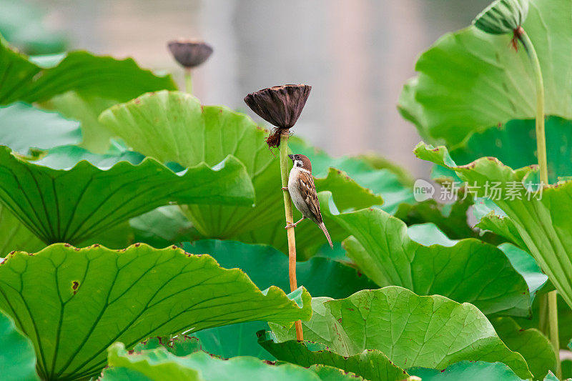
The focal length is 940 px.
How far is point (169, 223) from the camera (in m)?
1.617
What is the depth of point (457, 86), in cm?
184.5
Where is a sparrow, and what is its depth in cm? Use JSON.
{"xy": [304, 193], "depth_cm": 110.0}
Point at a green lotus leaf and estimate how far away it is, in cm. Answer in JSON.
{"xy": [211, 145], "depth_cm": 150.1}
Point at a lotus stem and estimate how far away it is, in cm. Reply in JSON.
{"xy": [543, 175], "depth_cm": 136.8}
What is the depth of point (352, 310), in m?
1.188
